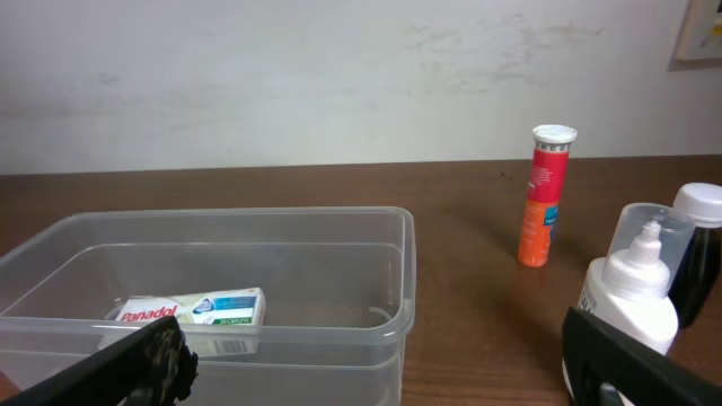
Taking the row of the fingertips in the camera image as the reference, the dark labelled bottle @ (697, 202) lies above it.
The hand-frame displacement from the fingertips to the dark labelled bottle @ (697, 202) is 0.228 m right, 0.031 m down and 0.153 m forward.
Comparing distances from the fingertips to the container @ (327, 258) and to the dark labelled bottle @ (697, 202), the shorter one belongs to the container.
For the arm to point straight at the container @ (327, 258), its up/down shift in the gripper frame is 0.107 m down.
